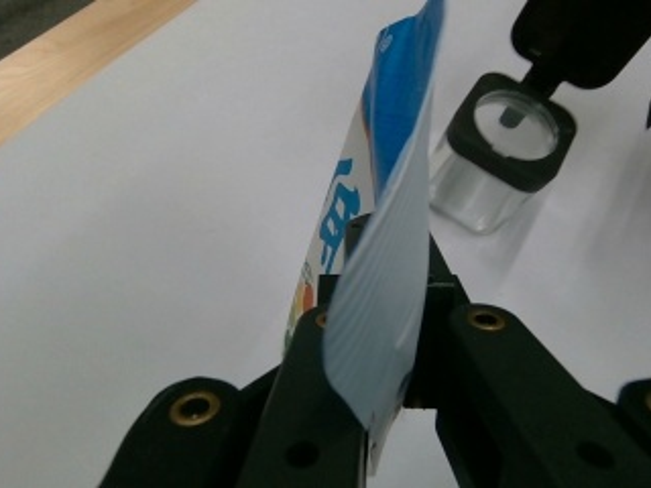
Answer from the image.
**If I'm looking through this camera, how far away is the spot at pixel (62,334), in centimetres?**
26.6 centimetres

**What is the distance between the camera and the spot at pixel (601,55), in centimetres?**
27.3 centimetres

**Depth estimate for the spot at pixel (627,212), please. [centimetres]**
36.5 centimetres

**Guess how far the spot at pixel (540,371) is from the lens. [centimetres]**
6.2 centimetres

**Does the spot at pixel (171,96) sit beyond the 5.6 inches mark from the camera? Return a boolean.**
True

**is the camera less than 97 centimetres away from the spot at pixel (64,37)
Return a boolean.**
True

